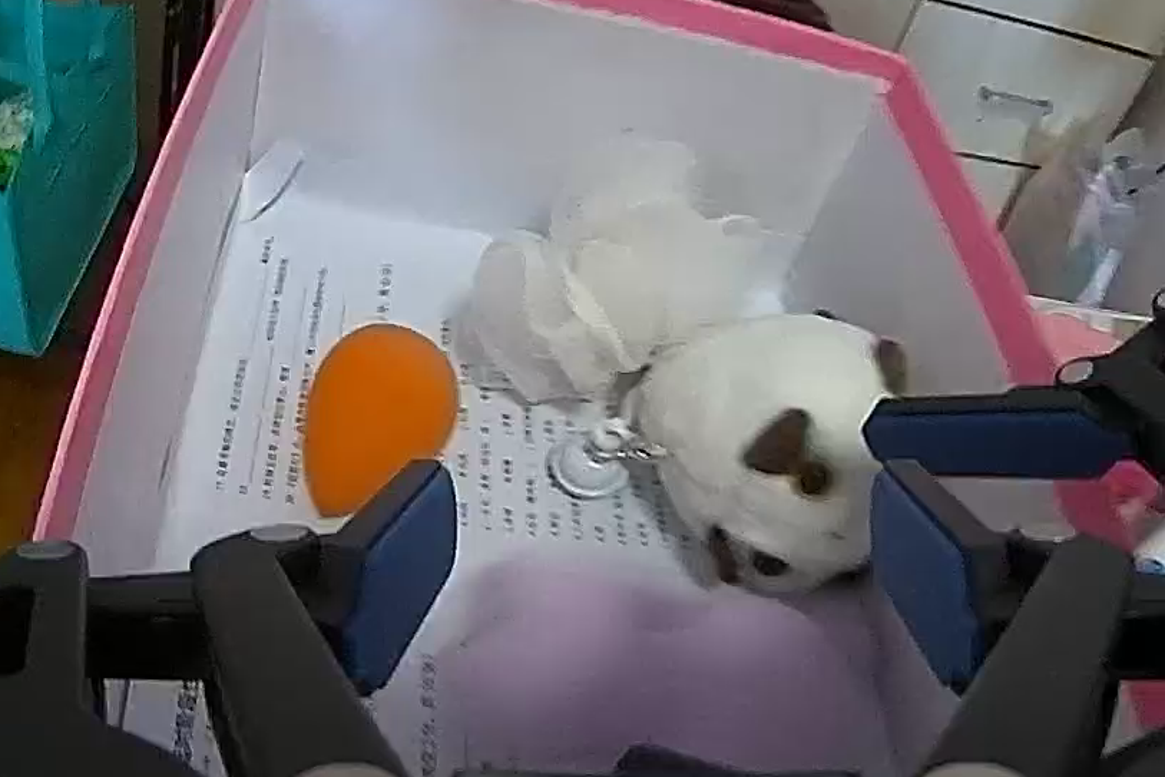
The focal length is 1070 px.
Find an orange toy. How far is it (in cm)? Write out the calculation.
Pixel: (381, 406)
Opposite edges: (304, 455), (446, 357)
Span in pixels = √((446 - 304)² + (455 - 357)²) = 173 px
Physical span ≈ 4.6 cm
Depth = focal length × physical span / span in pixels = 1070 × 4.6 / 173 = 28.5 cm
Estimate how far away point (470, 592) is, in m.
0.25
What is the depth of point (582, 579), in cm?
24.9
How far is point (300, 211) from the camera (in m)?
0.35
